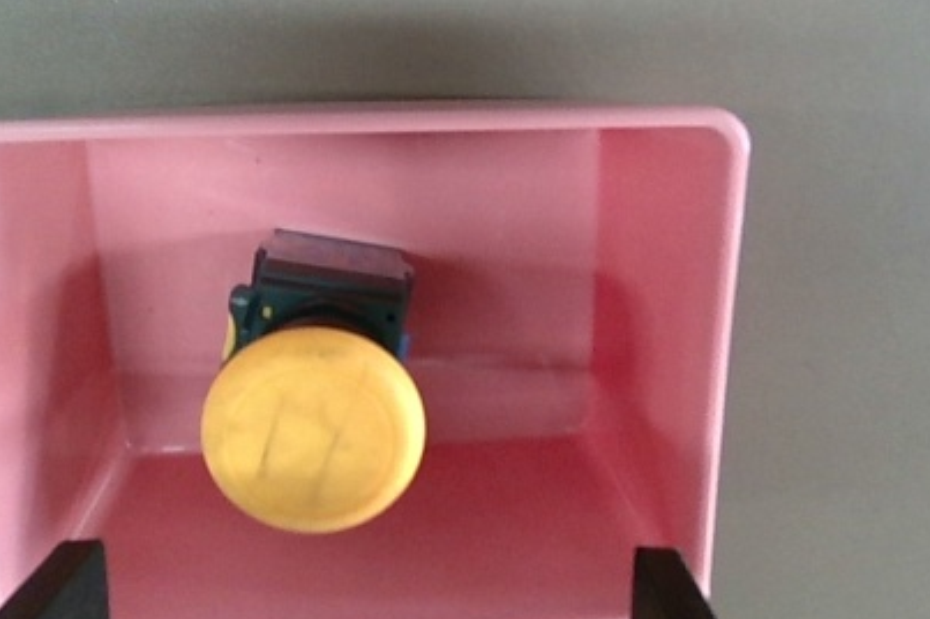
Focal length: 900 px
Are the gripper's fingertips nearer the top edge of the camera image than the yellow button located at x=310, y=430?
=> No.
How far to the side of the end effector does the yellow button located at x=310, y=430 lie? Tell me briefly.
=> About 1.1 cm left, I think.
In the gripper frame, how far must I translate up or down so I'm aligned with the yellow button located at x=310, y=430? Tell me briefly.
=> 2.9 cm up relative to the gripper axis.
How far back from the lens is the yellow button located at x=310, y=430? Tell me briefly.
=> 15.2 cm.
